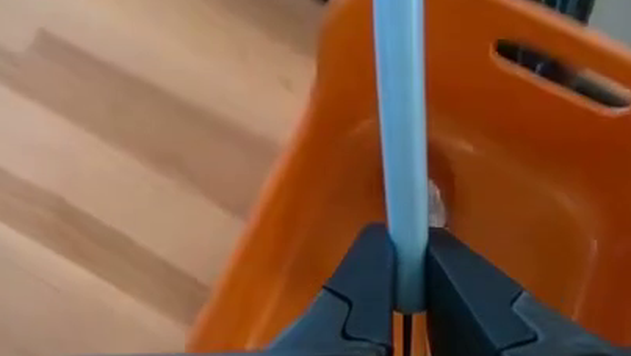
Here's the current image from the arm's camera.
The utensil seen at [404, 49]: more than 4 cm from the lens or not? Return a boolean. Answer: True
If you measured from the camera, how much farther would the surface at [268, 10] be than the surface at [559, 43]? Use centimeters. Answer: 8.1 cm.
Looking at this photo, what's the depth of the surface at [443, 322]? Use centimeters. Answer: 7.6 cm.
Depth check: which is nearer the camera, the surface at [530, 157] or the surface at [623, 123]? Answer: The surface at [623, 123].
